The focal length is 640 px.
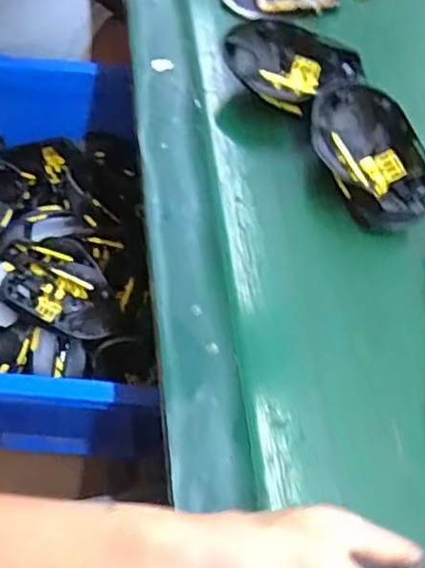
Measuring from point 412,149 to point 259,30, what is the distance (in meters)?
0.163

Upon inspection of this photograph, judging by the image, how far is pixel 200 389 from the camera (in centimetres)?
40.6

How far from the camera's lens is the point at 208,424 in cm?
39.3

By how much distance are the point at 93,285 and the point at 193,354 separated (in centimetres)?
25.3

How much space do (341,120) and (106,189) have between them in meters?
0.372

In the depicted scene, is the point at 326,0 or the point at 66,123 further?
the point at 66,123

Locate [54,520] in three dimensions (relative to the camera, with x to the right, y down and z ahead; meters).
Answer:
(-0.075, 0.112, 0.290)

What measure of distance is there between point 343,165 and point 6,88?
527 mm

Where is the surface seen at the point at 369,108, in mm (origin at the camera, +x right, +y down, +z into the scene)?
(122, -135, 518)

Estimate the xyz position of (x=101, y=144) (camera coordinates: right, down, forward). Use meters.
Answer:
(-0.151, -0.185, 0.869)

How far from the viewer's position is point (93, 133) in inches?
33.98

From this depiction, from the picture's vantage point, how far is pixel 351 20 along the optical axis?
2.051ft

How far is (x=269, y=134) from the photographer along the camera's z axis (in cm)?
56.3

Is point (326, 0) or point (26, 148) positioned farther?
point (26, 148)

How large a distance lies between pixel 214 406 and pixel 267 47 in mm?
317

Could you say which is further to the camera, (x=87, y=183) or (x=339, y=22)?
(x=87, y=183)

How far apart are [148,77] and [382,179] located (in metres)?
0.210

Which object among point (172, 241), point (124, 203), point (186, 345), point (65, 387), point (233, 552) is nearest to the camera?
point (233, 552)

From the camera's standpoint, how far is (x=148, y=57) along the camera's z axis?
1.857 ft

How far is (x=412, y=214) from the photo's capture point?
18.75 inches

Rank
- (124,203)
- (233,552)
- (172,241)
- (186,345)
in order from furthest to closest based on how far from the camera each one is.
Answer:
1. (124,203)
2. (172,241)
3. (186,345)
4. (233,552)

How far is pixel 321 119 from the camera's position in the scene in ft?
1.627

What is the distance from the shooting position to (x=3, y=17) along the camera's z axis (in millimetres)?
864
